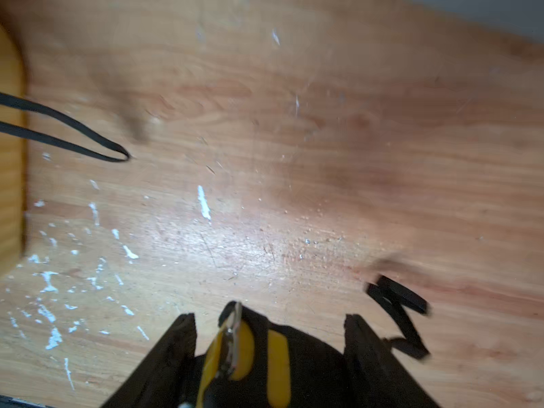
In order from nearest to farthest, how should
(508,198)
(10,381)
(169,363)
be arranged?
(169,363) < (508,198) < (10,381)

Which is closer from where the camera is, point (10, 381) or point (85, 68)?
point (85, 68)

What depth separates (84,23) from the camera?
0.159 meters

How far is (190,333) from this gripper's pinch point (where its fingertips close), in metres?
0.034

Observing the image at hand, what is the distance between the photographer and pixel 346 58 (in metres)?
0.147

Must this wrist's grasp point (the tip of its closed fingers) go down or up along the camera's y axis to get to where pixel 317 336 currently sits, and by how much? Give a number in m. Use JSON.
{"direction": "down", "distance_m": 0.069}

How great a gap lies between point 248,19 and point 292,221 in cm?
13.6

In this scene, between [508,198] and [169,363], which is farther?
[508,198]

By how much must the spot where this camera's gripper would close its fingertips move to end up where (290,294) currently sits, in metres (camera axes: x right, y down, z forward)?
(0.015, 0.028, 0.113)

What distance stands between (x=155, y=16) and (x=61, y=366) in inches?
14.31

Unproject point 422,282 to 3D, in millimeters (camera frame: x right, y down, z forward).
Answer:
(126, 61, 190)

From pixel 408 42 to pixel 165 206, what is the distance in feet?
0.686

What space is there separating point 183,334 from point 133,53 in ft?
0.578

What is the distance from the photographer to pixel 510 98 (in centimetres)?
14.3

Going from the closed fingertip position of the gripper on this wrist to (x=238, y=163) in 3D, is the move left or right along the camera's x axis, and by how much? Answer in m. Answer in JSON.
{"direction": "left", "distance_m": 0.028}

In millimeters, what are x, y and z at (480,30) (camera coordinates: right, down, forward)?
(127, -98, 134)

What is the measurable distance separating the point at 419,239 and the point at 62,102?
29.6 cm

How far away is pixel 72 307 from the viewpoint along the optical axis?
245 millimetres

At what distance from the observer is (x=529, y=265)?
17.6 centimetres

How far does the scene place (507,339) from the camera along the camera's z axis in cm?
19.8

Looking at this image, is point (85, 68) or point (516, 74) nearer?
point (516, 74)

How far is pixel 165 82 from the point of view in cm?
16.5

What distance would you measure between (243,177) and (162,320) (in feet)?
0.546

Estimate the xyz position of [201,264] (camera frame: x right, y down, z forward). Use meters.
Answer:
(-0.064, 0.051, 0.209)

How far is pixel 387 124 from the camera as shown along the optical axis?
15.6cm

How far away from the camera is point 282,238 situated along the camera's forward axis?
19.2 centimetres

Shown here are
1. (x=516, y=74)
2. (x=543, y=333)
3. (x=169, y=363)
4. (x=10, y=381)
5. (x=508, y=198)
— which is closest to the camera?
(x=169, y=363)
